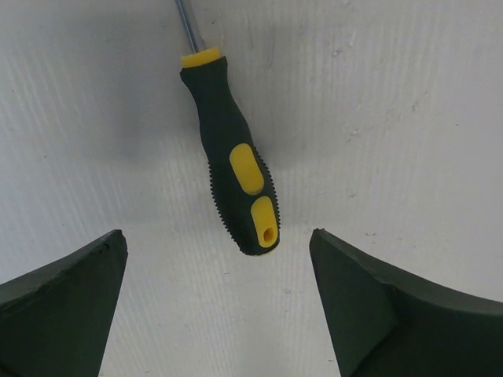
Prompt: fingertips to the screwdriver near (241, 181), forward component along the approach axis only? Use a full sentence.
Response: The approach-axis offset between the TCP and the screwdriver near (241, 181) is 16 mm.

